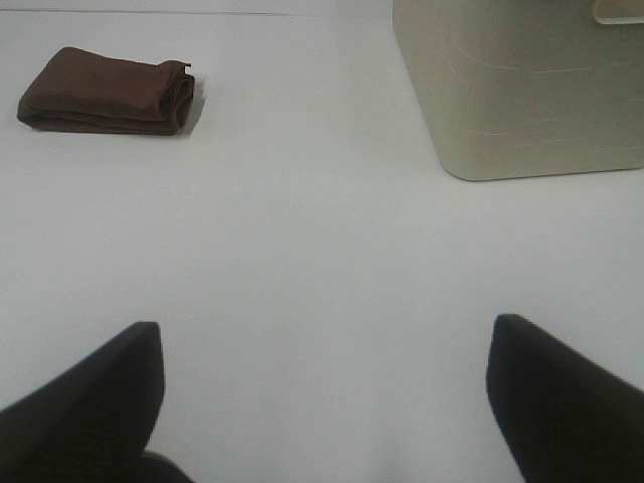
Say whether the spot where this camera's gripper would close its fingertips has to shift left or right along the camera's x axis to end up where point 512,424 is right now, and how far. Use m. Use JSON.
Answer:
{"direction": "right", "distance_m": 0.041}

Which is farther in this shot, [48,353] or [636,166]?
[636,166]

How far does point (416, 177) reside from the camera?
47.8 centimetres

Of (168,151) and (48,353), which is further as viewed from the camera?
(168,151)

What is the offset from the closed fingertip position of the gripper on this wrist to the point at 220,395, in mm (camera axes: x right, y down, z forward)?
(-70, 87, 227)

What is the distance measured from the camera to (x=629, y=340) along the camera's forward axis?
0.371 meters

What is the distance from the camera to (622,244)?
1.402ft

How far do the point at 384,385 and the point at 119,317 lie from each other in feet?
0.673

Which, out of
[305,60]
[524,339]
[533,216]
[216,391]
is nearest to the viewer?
[524,339]

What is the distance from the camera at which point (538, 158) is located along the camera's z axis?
0.447 metres

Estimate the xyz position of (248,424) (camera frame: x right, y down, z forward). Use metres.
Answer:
(-0.049, 0.132, 0.336)

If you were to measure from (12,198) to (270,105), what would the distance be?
10.35 inches

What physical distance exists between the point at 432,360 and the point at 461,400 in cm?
3.3

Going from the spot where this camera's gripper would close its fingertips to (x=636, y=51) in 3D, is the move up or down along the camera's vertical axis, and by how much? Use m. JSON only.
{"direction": "up", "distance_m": 0.153}

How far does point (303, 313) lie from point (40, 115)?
0.356 m

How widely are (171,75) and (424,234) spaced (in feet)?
1.013

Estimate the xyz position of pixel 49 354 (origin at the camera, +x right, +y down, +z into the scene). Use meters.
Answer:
(-0.197, 0.094, 0.367)

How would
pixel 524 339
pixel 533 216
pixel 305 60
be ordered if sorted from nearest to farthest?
pixel 524 339 → pixel 533 216 → pixel 305 60

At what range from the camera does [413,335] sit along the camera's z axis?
375mm

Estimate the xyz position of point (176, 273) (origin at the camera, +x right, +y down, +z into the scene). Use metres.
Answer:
(-0.119, 0.040, 0.411)

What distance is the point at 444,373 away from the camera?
1.169 ft

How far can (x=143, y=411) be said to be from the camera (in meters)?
0.107

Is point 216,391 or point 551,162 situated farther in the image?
point 551,162

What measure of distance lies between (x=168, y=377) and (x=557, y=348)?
1.018 feet

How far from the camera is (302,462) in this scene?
0.321 m

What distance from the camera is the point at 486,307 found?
390 mm

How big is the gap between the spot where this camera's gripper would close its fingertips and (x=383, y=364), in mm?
254
